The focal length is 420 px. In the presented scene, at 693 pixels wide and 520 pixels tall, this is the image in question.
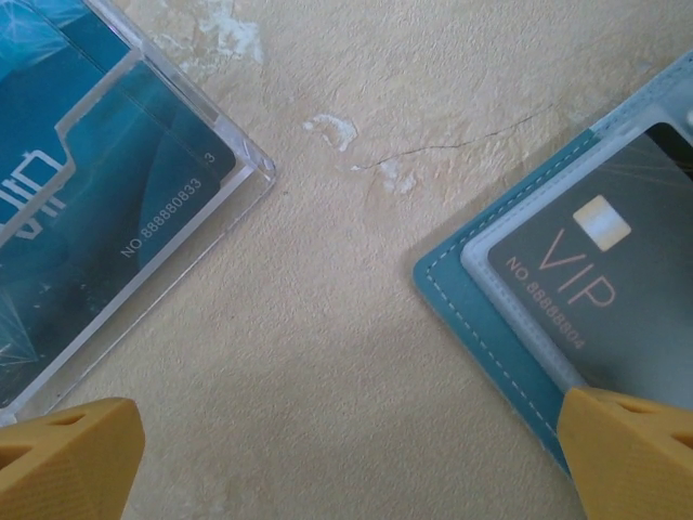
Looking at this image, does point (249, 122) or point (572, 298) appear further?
point (249, 122)

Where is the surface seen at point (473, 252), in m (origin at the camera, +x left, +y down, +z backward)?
(-0.032, -0.001, -0.104)

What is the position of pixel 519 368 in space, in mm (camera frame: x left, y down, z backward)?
(-43, 27, -101)

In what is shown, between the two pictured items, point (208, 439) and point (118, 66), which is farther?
point (208, 439)

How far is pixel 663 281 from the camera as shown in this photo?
0.094 metres

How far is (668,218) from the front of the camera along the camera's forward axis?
0.095 metres

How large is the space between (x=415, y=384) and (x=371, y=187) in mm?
53

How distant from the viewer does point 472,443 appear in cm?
10.5

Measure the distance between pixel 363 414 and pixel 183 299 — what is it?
0.059 metres

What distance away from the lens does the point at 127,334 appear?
0.396 ft

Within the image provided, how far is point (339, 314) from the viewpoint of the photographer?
11.3cm

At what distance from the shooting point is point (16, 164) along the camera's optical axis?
0.089 m

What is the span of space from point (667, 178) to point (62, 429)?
0.137 metres

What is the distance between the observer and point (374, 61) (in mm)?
120

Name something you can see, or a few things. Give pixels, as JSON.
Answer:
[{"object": "clear plastic case", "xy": [107, 217]}]

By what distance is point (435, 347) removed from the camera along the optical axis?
0.109 meters

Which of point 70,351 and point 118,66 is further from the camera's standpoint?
point 70,351

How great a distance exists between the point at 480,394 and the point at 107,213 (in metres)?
0.101
